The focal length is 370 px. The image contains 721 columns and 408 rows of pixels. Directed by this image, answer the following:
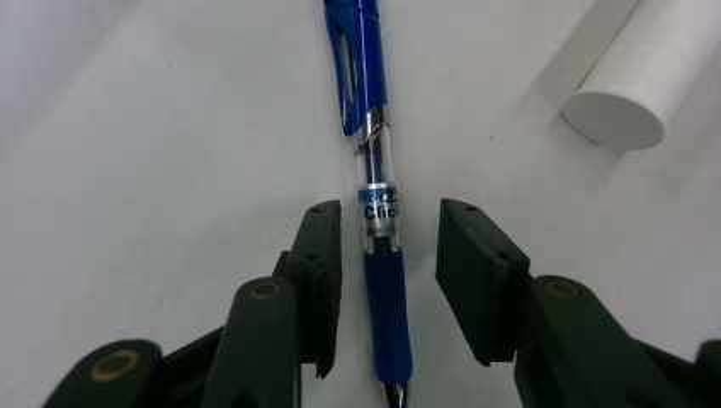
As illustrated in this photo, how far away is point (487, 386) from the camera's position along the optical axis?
0.117 meters

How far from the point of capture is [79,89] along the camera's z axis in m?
0.115

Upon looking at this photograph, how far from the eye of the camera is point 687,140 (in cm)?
11.9

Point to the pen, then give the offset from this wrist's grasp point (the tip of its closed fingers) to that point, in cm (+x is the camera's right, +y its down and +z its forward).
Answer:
(376, 182), offset (-0.6, -1.3, -0.5)

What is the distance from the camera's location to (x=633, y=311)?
118 millimetres

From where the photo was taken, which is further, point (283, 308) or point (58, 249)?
point (58, 249)

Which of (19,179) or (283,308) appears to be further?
(19,179)

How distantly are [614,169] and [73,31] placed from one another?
0.178 meters

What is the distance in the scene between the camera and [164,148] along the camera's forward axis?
11.6 cm

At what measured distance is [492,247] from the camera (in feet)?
0.239

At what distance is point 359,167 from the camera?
0.111 meters

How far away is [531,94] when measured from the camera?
11.8cm

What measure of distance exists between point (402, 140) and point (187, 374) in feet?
0.279

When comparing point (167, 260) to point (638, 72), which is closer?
point (638, 72)

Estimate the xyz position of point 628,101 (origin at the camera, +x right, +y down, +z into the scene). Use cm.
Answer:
(6.9, -2.6, 9.3)

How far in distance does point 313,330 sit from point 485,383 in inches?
3.03

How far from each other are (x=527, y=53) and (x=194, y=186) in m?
0.114

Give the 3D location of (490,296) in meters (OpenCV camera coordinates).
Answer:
(0.025, 0.018, 0.071)
